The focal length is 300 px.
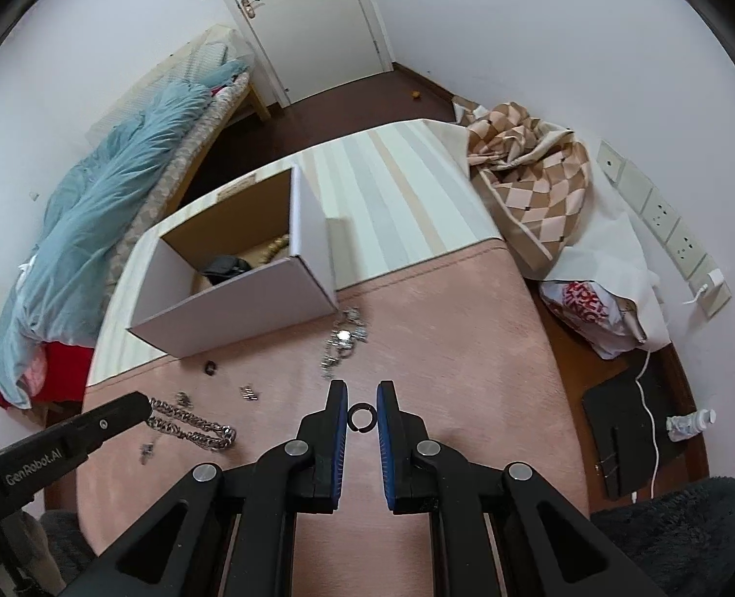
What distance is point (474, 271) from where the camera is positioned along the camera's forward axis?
22.1 centimetres

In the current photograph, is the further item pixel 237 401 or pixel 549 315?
pixel 549 315

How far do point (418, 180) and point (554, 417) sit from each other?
256 millimetres

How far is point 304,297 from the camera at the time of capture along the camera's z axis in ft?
0.694

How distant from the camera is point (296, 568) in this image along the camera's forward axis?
0.134 meters

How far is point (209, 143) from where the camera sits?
3.257 ft

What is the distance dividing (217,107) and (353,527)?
155.3cm

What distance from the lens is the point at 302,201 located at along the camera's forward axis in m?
0.219

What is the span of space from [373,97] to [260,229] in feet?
5.850

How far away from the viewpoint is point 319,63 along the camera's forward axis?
174.4 cm

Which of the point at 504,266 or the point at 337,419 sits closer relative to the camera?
the point at 337,419

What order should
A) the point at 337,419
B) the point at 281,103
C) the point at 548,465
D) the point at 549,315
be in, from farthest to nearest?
the point at 281,103 > the point at 549,315 > the point at 548,465 > the point at 337,419

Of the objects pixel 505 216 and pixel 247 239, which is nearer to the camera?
pixel 247 239

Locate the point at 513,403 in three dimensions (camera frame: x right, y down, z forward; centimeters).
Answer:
(9.2, 6.4, 16.3)

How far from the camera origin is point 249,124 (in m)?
2.015

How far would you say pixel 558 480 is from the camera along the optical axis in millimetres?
128

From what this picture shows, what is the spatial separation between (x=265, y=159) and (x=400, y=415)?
171.1 centimetres

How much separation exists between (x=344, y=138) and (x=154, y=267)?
311mm

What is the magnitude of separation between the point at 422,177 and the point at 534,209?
0.403 meters

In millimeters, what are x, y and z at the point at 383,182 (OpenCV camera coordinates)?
(17, -127, 311)

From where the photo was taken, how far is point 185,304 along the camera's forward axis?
7.52 inches

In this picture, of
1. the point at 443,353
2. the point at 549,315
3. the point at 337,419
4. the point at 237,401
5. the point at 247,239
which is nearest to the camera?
the point at 337,419

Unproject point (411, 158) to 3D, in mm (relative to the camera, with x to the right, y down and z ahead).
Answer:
(52, -164, 324)
